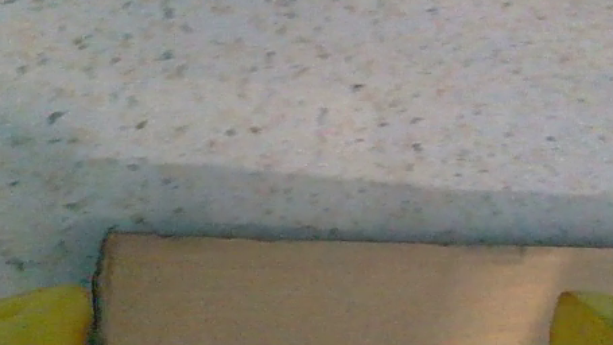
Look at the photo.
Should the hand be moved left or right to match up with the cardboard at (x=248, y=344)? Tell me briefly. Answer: That's left.
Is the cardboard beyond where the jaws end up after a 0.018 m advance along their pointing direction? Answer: Yes
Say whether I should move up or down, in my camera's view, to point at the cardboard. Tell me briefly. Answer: Down, as the camera sees it.
